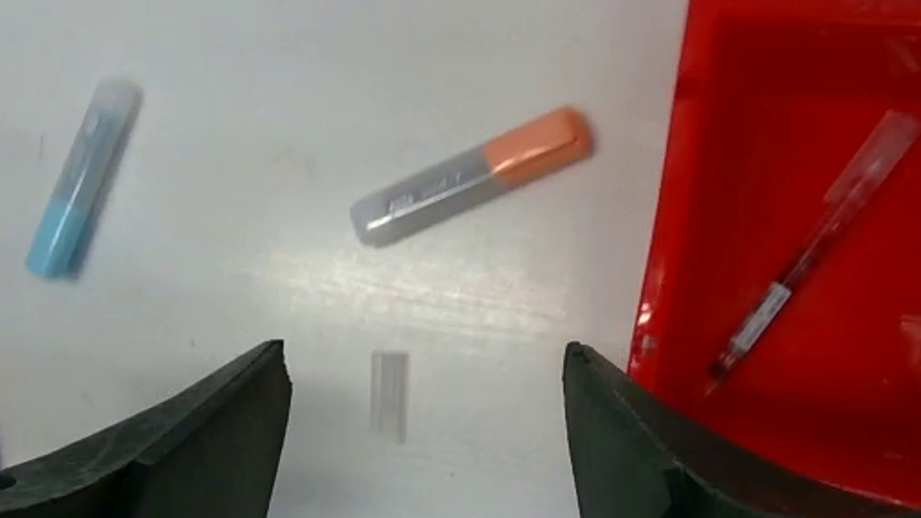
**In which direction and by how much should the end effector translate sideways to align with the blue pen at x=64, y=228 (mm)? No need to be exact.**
left by 212

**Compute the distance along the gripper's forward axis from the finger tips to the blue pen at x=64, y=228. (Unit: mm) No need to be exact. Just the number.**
188

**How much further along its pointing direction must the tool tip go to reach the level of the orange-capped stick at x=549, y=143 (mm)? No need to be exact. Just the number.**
163

